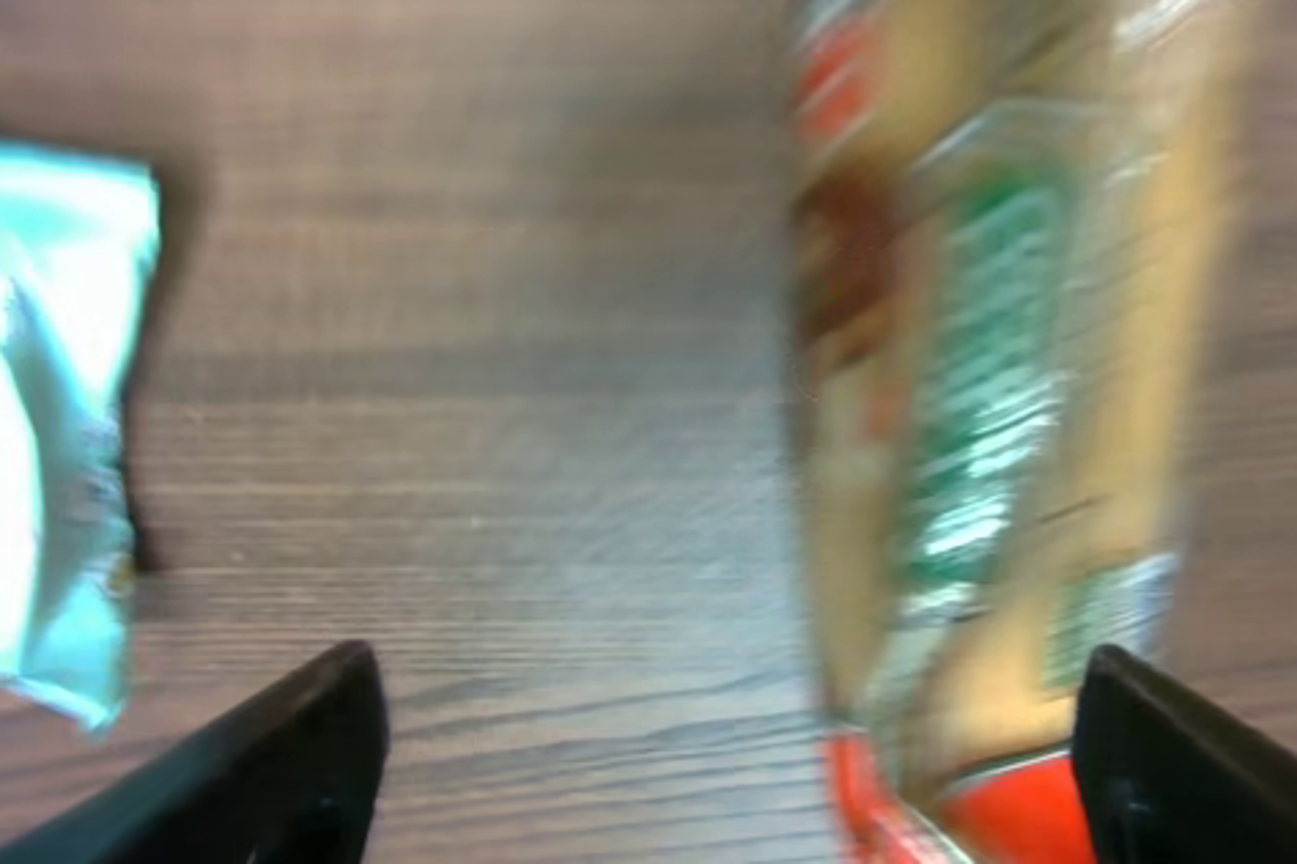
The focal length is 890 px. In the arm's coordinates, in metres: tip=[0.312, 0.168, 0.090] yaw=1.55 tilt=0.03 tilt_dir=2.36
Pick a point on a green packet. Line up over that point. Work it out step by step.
Green packet: pixel (6, 229)
Going straight down, the gripper lands at: (717, 343)
Error right in the image ≈ -0.124 m
Error up in the image ≈ 0.031 m
Image right, in the arm's axes = (cos(yaw), sin(yaw)) = (cos(1.55), sin(1.55)) = (0.021, 1.000)
Image up, in the arm's axes = (-sin(yaw), cos(yaw)) = (-1.000, 0.021)
Move = error right * image right + error up * image up = -0.124 * (0.021, 1.000) + 0.031 * (-1.000, 0.021) = (-0.034, -0.123) m
Target = tip + move = (0.312, 0.168) + (-0.034, -0.123) = (0.278, 0.045) m
Distance to move = sqrt((-0.034)^2 + (-0.123)^2) = 0.128 m
Already lined up (within 0.02 m)? 0.128 >= 0.02, so no
